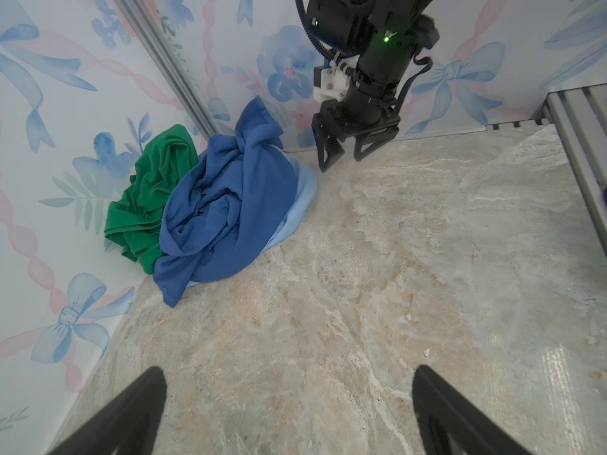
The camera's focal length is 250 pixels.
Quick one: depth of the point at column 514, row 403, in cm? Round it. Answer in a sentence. The depth of the point at column 514, row 403 is 26 centimetres.
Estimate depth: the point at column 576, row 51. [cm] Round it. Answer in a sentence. The estimated depth of the point at column 576, row 51 from the camera is 43 centimetres.
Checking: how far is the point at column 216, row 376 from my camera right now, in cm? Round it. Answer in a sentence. From where the picture was taken, the point at column 216, row 376 is about 36 centimetres away.
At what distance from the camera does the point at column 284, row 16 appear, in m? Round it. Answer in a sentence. From the viewpoint of this photo, the point at column 284, row 16 is 0.47 metres away.
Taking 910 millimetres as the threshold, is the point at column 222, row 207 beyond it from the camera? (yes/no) no
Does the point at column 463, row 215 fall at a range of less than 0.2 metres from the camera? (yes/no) no
